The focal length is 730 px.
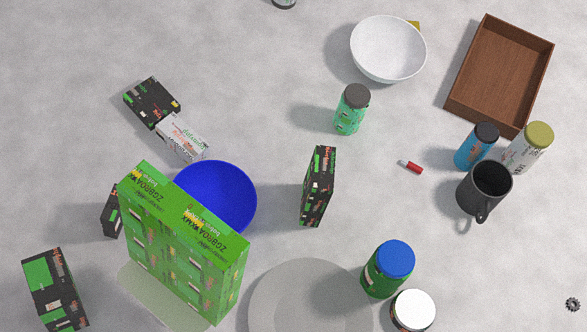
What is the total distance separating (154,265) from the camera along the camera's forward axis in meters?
1.191

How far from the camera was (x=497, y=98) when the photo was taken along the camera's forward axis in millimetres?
1661

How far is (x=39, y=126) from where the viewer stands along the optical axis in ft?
4.849

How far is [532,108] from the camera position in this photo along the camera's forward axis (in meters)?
1.667

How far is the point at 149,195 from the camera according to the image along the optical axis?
1001 millimetres

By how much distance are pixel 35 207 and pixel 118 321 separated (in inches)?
11.04

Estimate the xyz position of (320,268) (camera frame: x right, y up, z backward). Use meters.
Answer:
(0.051, -0.197, -1.406)

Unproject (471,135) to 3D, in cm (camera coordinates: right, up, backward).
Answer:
(36.0, 6.1, -147.2)

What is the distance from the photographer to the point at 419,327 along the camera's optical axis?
4.463 ft

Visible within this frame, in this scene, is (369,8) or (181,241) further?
(369,8)

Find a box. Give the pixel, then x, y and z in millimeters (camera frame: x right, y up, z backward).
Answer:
(318,185), at (44, -35, -1308)

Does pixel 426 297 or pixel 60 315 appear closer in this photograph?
pixel 60 315

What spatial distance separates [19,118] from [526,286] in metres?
1.081

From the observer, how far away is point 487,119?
1592 millimetres

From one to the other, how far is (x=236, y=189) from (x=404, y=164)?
36.4 cm

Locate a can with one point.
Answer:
[476, 145]

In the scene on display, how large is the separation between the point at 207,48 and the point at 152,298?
623 mm

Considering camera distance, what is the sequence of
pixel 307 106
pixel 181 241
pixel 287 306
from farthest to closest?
pixel 307 106, pixel 287 306, pixel 181 241

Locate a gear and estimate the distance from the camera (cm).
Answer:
(574, 302), 146.0 cm

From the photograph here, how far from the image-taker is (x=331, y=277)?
140.4 centimetres
